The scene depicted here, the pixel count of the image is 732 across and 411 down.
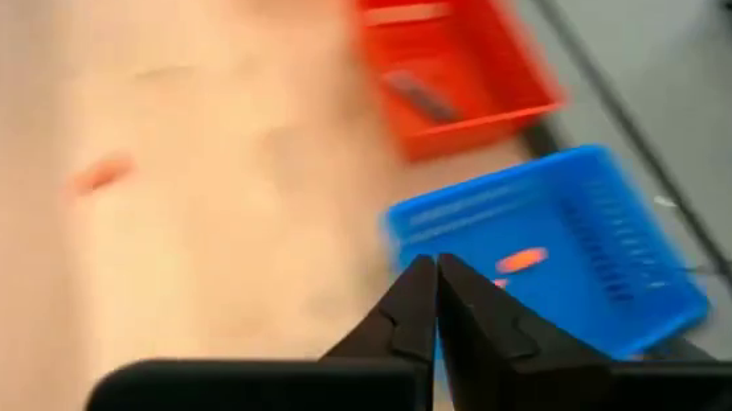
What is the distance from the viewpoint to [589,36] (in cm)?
169.4

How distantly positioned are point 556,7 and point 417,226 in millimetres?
1891

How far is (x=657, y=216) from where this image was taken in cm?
135.6

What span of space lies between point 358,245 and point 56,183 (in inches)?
7.15

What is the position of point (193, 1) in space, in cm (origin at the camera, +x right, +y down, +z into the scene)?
(-13.3, -15.8, 33.6)

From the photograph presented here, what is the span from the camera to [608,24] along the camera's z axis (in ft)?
5.740

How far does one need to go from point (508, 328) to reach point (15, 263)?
273 millimetres

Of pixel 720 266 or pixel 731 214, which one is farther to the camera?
pixel 731 214

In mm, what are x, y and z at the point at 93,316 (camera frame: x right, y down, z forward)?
(-143, 59, 234)

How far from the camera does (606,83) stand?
1588 mm

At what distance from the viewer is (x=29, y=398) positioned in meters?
0.216

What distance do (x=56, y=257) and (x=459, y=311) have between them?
0.249 metres

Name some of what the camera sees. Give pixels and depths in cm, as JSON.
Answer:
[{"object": "eraser", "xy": [522, 261], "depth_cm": 27.4}]

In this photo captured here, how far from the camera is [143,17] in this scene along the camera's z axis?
1.056 ft

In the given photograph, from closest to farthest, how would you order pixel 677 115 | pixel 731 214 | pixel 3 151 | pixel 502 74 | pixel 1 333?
pixel 1 333, pixel 3 151, pixel 502 74, pixel 731 214, pixel 677 115

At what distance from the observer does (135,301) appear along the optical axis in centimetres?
24.0

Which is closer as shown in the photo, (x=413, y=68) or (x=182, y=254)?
(x=182, y=254)

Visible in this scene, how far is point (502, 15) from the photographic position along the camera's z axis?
300 millimetres
